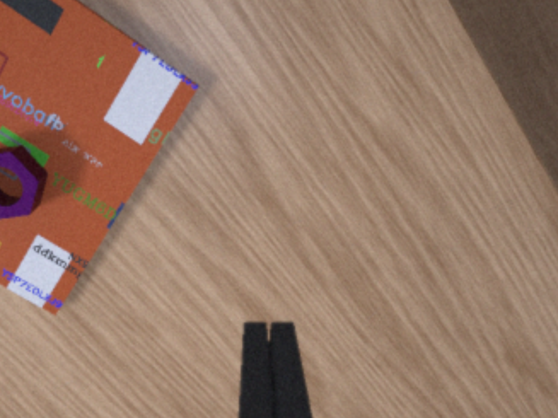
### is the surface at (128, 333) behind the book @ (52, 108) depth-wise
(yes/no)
yes

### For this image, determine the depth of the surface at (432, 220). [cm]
39.8

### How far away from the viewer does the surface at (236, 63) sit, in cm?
36.2

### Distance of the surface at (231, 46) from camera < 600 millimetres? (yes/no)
yes

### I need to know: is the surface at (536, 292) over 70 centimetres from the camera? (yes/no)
no

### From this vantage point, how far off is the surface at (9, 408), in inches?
16.8

